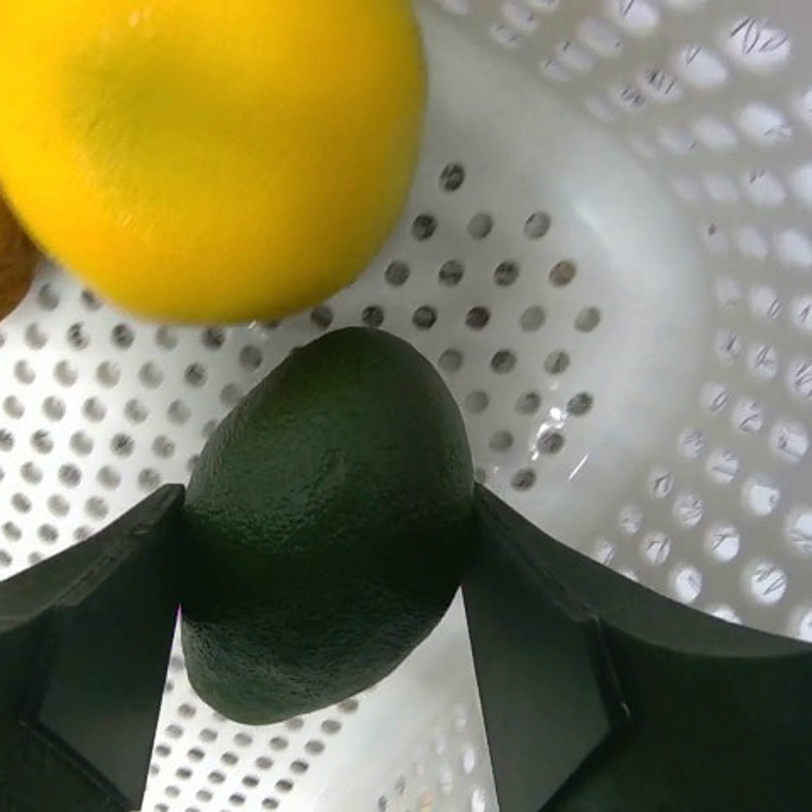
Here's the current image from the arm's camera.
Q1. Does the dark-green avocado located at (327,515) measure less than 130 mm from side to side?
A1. Yes

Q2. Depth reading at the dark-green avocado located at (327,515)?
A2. The dark-green avocado located at (327,515) sits about 111 mm away.

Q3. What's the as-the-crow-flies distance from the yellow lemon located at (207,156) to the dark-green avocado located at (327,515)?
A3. Just about 58 mm.

